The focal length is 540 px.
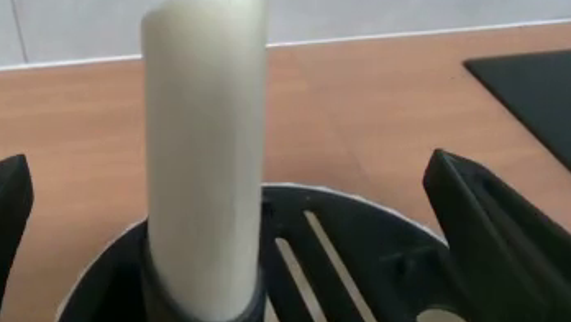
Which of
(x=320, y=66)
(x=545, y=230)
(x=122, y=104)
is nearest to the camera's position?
(x=545, y=230)

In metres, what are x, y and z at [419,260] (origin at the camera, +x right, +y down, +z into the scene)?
(0.044, 0.034, 0.187)

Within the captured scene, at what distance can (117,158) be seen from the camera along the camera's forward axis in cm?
48.5

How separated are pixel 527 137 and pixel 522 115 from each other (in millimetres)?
27

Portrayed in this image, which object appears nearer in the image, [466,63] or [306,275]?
[306,275]

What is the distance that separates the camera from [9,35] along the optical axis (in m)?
0.586

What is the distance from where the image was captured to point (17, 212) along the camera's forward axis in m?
0.109

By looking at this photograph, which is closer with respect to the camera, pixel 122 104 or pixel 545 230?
pixel 545 230

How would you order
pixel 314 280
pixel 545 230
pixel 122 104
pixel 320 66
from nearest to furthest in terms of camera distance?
pixel 545 230 < pixel 314 280 < pixel 122 104 < pixel 320 66

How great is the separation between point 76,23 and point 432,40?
46.9cm

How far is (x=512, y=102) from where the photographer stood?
2.127ft

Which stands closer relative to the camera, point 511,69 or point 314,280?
point 314,280

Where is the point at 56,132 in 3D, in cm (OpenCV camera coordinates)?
(-22.6, -3.0, 50.0)

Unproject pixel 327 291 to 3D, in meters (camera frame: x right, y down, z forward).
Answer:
(0.013, 0.041, 0.171)

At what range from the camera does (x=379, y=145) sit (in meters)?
0.572

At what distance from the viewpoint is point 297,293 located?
169 millimetres

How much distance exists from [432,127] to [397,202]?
0.144 metres

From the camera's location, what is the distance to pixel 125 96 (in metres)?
0.563

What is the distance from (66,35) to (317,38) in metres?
0.324

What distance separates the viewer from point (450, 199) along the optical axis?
0.402 ft

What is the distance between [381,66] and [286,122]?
190 millimetres

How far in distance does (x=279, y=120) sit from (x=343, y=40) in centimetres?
22.4

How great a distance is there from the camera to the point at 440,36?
77.9 centimetres
